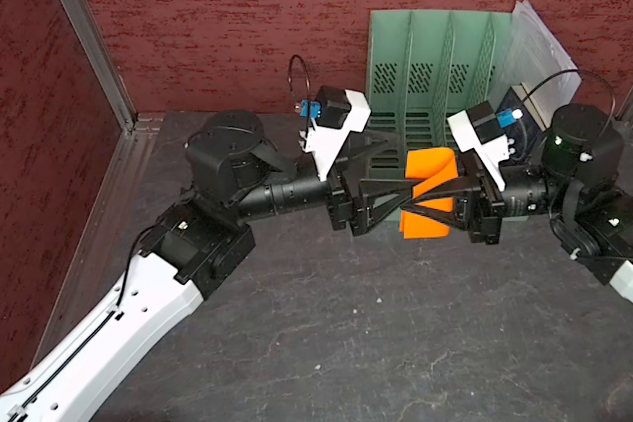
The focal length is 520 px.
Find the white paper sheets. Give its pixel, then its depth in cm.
(538, 63), 98.5 cm
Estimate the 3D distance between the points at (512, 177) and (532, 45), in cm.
52.6
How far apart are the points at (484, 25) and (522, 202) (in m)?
0.607
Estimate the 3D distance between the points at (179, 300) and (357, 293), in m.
0.527
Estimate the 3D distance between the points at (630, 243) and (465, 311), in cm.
47.4
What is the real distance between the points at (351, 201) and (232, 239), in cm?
12.3
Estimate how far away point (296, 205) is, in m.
0.545
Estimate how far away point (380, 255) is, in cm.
100.7
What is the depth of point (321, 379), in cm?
85.8
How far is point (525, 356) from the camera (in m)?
0.883
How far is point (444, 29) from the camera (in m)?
1.076
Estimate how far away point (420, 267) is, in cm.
98.9
